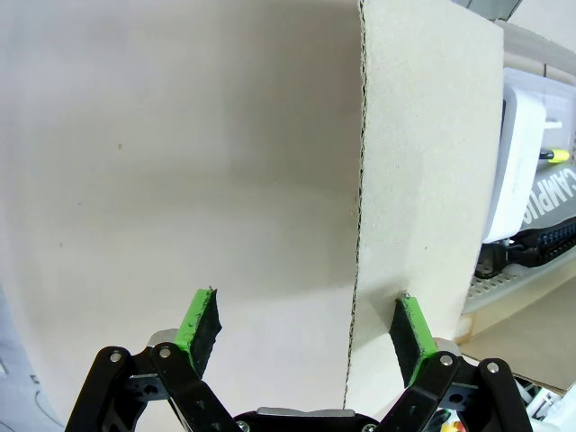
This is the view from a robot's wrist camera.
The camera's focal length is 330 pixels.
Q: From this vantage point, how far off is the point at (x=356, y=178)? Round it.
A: It's roughly 27 centimeters from the lens.
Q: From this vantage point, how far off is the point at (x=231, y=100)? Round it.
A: It's roughly 22 centimeters from the lens.
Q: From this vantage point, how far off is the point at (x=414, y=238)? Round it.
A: It's roughly 13 centimeters from the lens.
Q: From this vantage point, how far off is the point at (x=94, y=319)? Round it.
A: It's roughly 25 centimeters from the lens.
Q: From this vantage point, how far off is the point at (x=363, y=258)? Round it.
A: It's roughly 12 centimeters from the lens.
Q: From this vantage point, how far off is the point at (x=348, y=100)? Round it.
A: It's roughly 24 centimeters from the lens.
